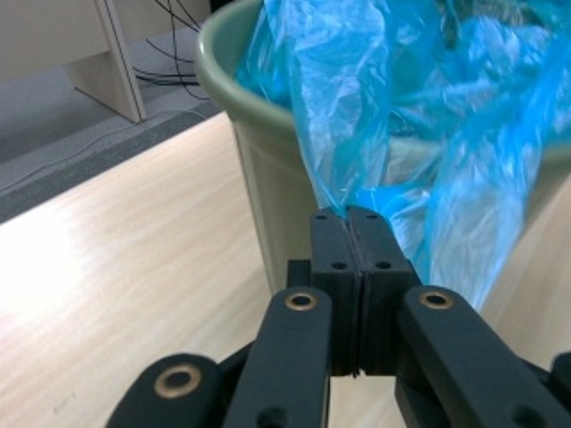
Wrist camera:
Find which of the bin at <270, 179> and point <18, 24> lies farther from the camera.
I think point <18, 24>.
